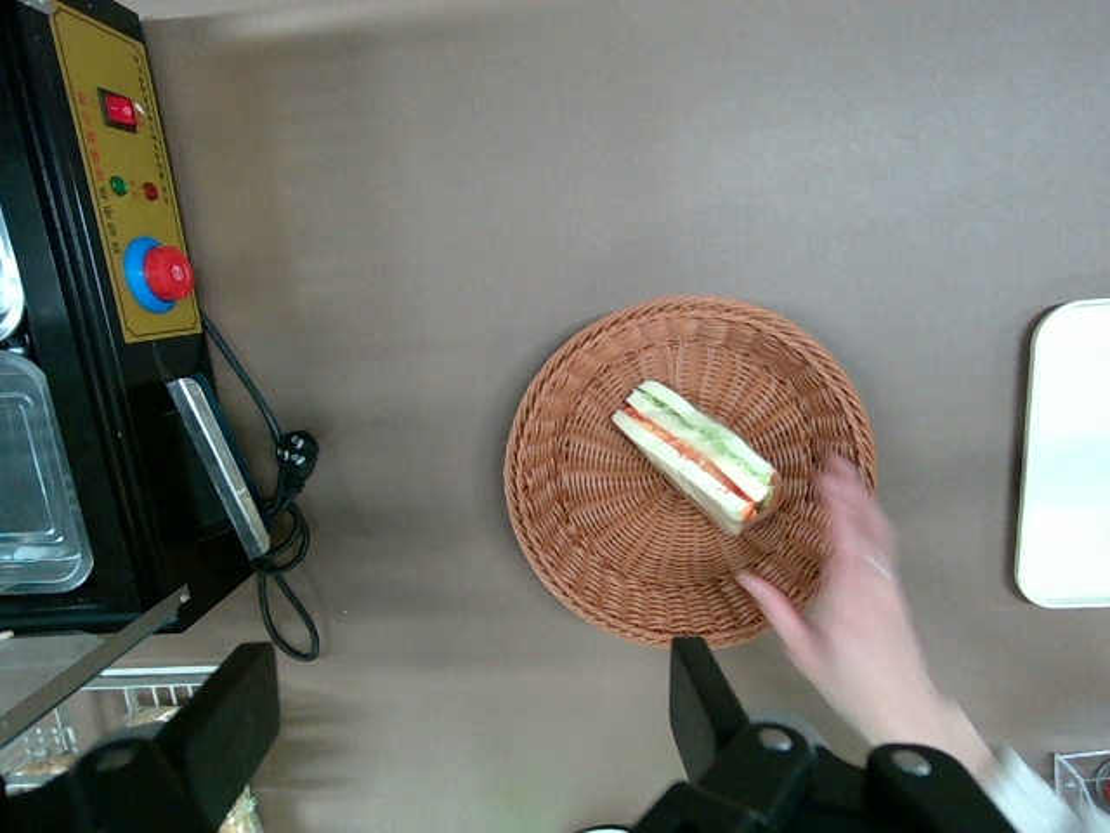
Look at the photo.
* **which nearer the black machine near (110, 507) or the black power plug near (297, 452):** the black machine
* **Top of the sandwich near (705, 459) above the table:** 12.9 cm
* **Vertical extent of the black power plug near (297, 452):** 2.4 cm
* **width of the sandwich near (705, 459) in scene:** 5.5 cm
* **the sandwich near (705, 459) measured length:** 14.4 cm
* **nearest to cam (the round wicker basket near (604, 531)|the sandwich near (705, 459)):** the sandwich
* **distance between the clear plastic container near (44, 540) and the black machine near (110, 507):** 10.7 cm
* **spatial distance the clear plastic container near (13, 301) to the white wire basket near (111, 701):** 44.9 cm
